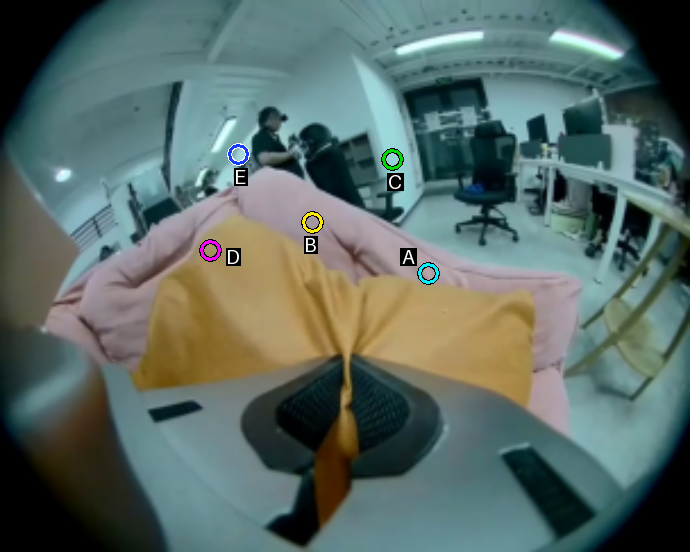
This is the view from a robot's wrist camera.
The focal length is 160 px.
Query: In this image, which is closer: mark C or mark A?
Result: mark A
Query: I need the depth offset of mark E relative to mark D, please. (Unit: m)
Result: 2.35 m
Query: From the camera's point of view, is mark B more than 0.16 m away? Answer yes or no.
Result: yes
